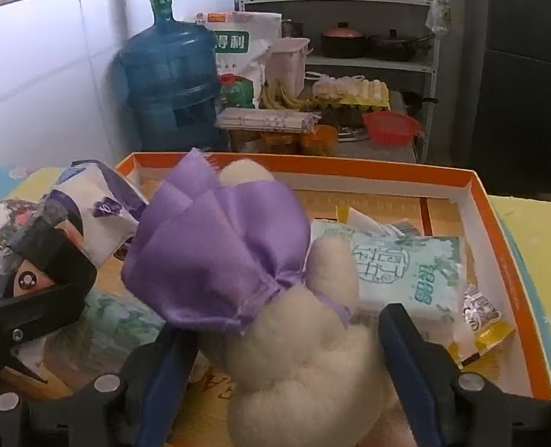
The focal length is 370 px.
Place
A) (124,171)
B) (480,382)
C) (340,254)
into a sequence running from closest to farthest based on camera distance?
(480,382)
(340,254)
(124,171)

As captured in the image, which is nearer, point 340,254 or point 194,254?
point 194,254

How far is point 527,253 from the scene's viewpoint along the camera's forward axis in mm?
222

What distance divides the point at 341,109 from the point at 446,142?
115.8 centimetres

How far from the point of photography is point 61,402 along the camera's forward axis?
0.070 metres

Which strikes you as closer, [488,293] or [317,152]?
[488,293]

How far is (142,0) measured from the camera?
35.27 inches

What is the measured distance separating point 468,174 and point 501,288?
0.113m

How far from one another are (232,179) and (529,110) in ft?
6.042

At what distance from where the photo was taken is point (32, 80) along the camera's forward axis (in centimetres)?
59.5

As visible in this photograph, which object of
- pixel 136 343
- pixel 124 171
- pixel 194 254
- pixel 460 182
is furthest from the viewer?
pixel 124 171

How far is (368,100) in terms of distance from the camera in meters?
1.220

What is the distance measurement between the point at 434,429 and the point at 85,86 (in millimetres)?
939

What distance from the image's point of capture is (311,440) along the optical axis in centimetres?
8.8

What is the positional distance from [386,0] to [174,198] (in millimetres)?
1849

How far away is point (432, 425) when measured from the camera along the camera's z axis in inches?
2.53

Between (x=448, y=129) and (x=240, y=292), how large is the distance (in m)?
2.246

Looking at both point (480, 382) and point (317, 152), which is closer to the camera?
point (480, 382)

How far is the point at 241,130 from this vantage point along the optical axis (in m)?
0.934

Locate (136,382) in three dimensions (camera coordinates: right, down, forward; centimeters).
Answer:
(-3.4, 3.8, 7.7)

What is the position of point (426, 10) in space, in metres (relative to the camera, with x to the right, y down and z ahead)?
(0.824, -1.182, 1.638)

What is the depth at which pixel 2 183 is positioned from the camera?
0.382 metres

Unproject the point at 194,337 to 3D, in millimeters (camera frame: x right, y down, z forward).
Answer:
(-25, 35, 106)
